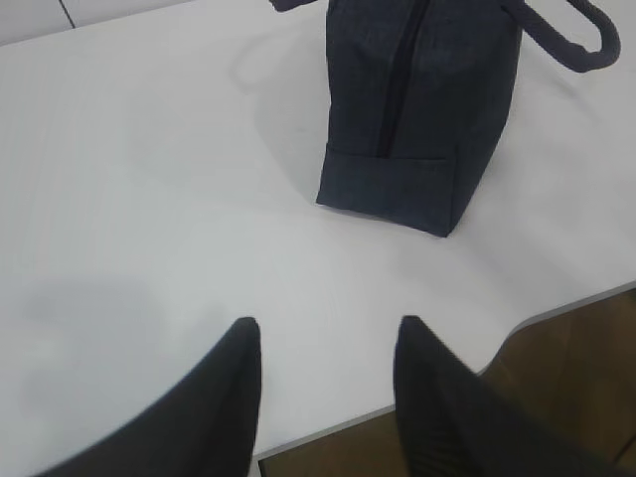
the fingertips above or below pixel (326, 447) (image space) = above
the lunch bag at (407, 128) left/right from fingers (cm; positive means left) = -6.3
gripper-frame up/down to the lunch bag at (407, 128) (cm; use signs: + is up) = +0.8
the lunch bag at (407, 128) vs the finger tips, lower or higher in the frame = higher
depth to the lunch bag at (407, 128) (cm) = 36.3
